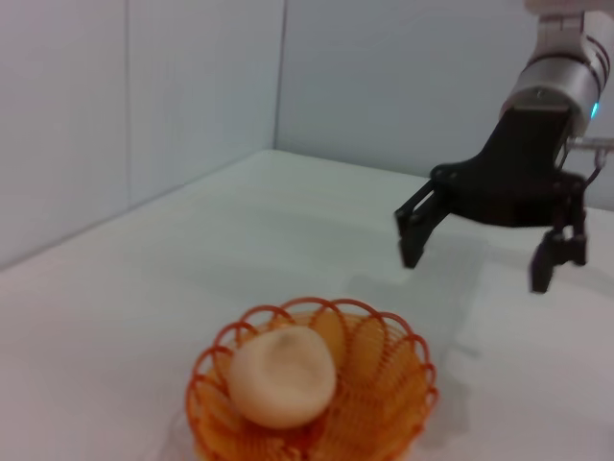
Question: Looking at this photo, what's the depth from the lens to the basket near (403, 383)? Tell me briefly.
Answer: Roughly 0.389 m.

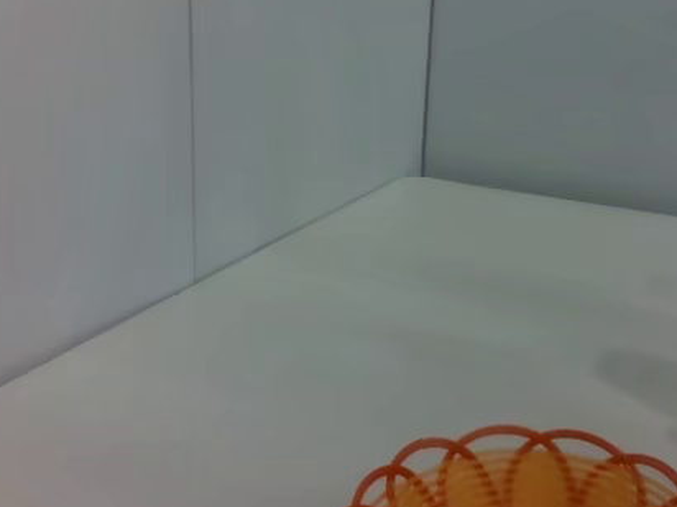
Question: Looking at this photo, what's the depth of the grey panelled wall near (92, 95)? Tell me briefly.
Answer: Roughly 0.581 m.

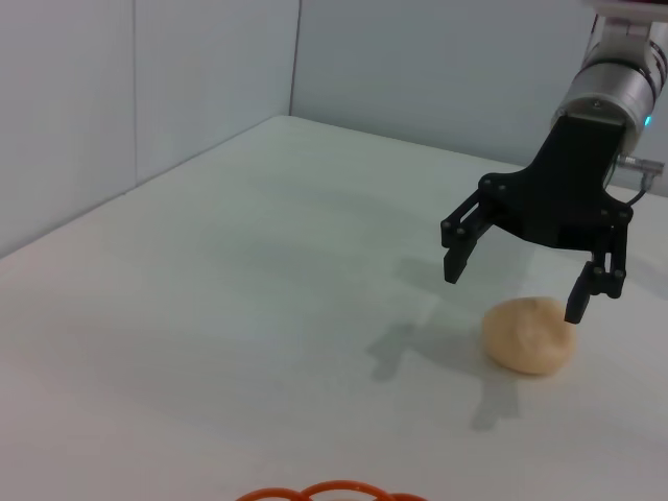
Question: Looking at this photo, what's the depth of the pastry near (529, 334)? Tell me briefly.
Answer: Roughly 0.450 m.

